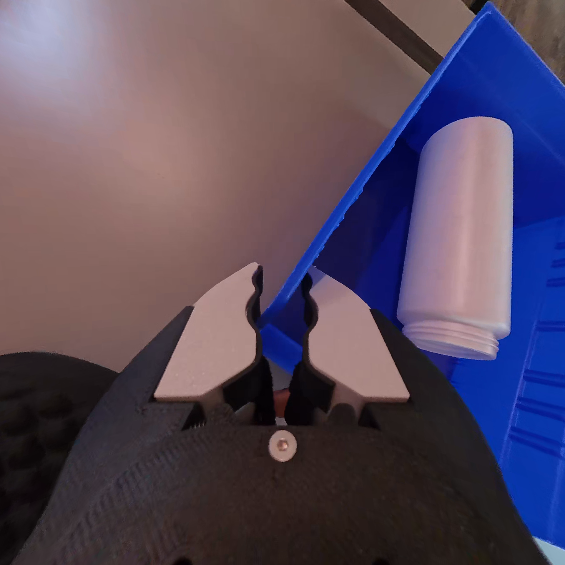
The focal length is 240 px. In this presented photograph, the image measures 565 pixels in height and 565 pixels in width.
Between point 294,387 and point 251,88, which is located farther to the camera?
point 251,88

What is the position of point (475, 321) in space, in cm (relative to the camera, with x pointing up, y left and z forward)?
(-2.5, -12.2, 15.0)

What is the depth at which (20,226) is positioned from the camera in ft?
0.491

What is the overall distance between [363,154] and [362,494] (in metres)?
0.279

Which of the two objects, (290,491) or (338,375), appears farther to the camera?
(338,375)

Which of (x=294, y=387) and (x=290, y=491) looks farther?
(x=294, y=387)

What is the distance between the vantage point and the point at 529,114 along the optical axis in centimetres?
20.1

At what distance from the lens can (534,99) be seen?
193mm

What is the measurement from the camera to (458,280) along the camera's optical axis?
15.8 centimetres

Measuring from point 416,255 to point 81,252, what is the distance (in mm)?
240

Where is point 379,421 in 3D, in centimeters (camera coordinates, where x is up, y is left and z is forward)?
(-3.4, -2.4, 5.8)

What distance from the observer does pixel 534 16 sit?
80.63 inches

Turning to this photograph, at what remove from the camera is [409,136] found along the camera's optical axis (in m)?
0.260

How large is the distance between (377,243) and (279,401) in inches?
6.48

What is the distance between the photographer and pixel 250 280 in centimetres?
11.1

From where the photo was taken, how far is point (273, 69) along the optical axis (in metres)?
0.234

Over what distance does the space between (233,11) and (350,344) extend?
0.331 meters

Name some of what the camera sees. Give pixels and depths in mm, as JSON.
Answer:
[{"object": "blue bin", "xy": [532, 413], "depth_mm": 170}, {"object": "white bottle", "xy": [458, 229], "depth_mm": 168}]
